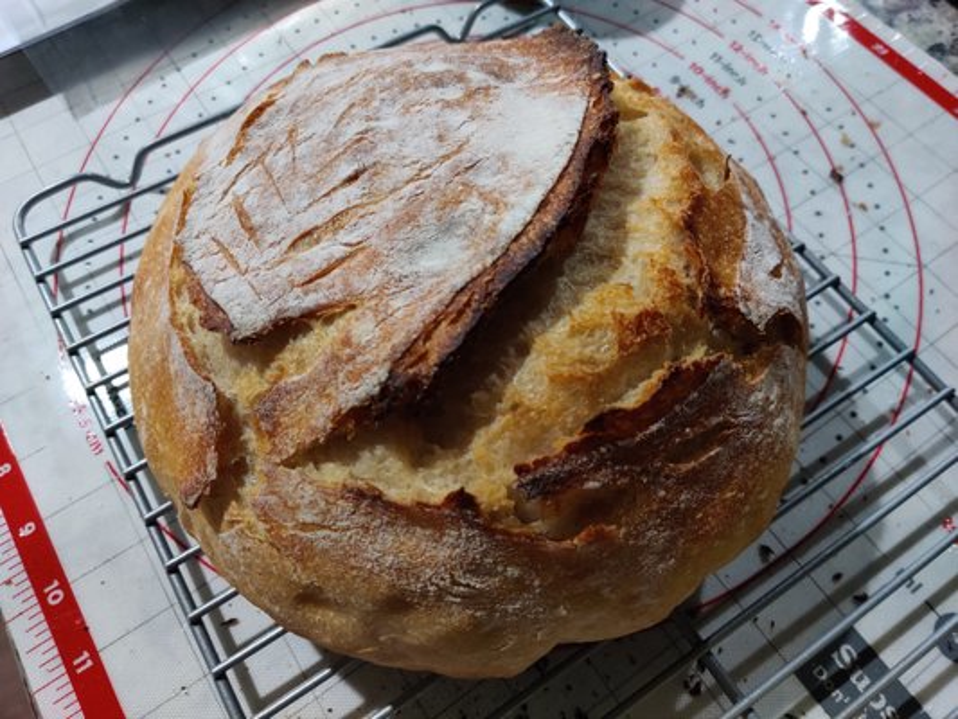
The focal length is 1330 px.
> Compared to 10 cm, is the round sourdough loaf @ (470, 355) wider? Return a boolean.
True
